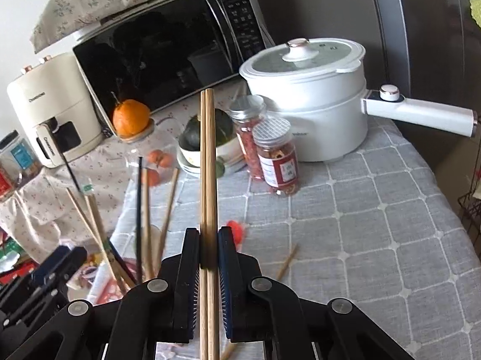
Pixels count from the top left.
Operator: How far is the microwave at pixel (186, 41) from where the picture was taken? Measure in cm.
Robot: 55.5cm
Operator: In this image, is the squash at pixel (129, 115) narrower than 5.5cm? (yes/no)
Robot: no
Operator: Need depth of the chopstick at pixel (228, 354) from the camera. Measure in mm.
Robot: 237mm
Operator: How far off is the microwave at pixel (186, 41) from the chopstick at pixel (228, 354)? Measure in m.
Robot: 0.604m
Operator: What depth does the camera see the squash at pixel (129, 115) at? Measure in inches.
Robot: 18.9in
